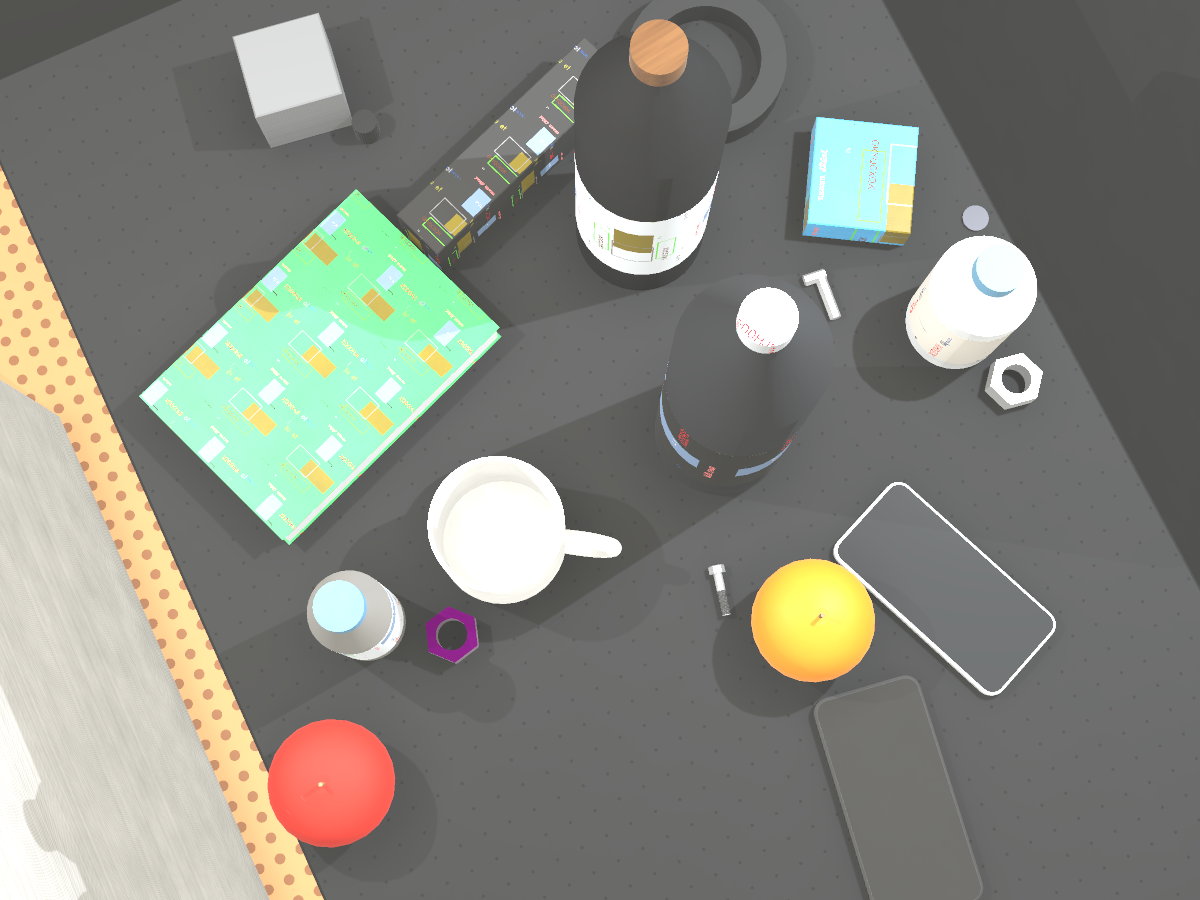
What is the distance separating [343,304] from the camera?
1.14 metres

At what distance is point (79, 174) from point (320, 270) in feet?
0.62

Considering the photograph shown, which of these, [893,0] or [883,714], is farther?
[893,0]

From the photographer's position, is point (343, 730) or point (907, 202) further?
point (907, 202)

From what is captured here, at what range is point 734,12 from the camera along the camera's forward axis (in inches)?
46.37

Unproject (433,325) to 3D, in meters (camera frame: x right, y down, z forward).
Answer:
(-0.111, -0.083, 1.135)

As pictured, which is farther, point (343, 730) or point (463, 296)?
point (463, 296)

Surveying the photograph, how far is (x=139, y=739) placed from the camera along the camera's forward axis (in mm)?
1652

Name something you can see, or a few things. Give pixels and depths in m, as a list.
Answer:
- nut (1027,373): 1.149 m

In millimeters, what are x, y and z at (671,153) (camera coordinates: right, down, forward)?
(39, -161, 925)

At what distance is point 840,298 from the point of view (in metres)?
1.17

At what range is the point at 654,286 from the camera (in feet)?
3.81

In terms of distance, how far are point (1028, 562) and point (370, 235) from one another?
0.49m

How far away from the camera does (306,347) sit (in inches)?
44.56

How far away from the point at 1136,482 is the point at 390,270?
1.711 feet

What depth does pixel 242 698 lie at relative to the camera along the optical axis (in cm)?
111.9

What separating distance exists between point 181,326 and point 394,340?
0.15m

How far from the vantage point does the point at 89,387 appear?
1981 millimetres
